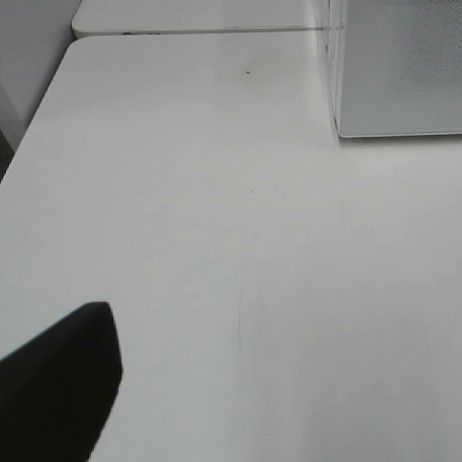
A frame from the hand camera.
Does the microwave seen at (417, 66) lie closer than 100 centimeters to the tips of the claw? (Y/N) Y
